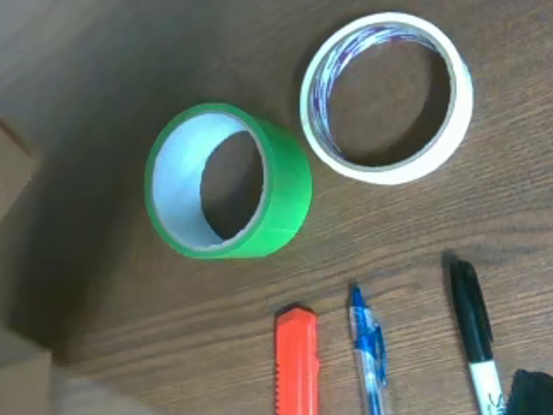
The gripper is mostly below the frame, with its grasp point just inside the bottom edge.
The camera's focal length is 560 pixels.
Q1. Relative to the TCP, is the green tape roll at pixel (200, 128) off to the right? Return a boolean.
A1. false

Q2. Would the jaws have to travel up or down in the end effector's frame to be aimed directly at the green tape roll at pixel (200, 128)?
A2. down

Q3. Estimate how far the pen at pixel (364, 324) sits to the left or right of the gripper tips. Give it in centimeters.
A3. 6.4 cm right

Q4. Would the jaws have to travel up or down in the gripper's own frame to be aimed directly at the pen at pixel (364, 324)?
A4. down

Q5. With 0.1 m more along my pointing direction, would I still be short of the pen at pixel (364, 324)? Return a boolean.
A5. true

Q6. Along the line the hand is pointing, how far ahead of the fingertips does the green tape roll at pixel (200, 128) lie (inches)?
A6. 10.1 in

